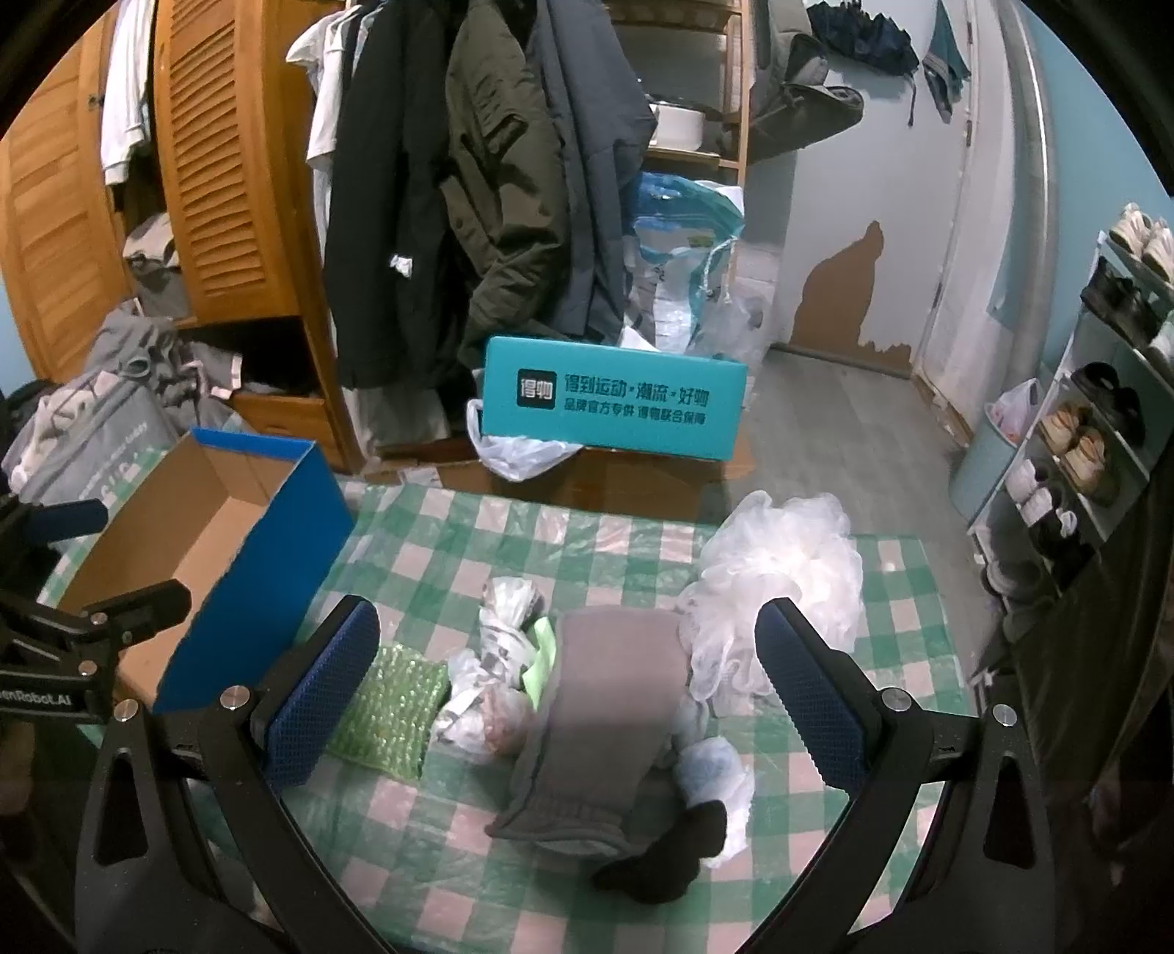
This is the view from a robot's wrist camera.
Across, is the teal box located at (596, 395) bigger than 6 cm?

yes

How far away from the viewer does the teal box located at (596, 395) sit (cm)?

Around 57.2 cm.

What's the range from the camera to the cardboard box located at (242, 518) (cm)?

I'd estimate 43.6 cm.

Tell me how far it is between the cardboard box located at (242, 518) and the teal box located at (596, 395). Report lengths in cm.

I'd say 47.1 cm.

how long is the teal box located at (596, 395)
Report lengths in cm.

Somewhere around 34.1 cm.

